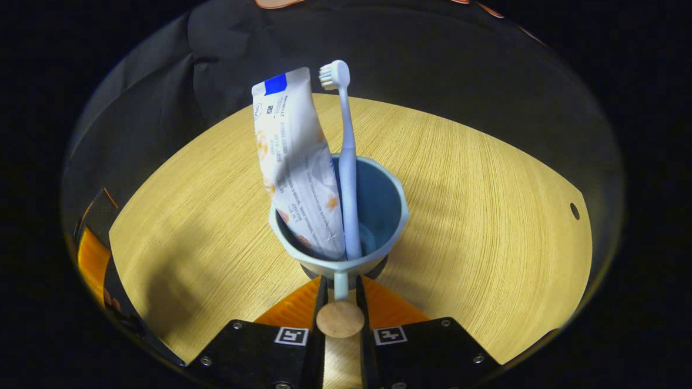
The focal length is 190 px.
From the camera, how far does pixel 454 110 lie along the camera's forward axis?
33.4 centimetres

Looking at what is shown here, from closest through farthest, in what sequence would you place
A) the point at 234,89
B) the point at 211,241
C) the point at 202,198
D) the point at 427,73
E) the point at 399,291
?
1. the point at 399,291
2. the point at 211,241
3. the point at 202,198
4. the point at 427,73
5. the point at 234,89

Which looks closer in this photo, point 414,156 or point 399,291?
point 399,291

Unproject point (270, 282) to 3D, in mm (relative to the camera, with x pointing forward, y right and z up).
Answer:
(151, -71, -95)

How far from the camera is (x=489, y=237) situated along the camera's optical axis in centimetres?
17.2

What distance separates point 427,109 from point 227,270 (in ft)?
1.62

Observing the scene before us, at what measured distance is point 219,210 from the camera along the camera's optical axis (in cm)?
20.6

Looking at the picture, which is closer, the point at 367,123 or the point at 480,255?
the point at 480,255

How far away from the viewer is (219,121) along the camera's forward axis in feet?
1.53

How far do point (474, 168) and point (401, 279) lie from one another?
0.23 m

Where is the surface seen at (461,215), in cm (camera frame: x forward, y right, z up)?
(19.4, 13.9, -2.8)

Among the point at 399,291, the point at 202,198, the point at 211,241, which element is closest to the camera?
the point at 399,291

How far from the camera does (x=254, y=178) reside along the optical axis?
9.61 inches

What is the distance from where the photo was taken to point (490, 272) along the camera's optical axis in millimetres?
145

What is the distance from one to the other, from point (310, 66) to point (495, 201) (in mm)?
523

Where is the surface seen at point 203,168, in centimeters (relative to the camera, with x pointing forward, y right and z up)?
(26.2, -25.1, 5.4)

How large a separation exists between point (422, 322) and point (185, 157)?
1.573ft

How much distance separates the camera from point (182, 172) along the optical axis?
0.26 meters

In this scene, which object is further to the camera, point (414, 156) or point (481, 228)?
point (414, 156)

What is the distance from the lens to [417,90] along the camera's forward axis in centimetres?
33.8

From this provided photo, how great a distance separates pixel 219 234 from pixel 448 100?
1.619ft

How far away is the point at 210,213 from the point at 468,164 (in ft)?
1.27
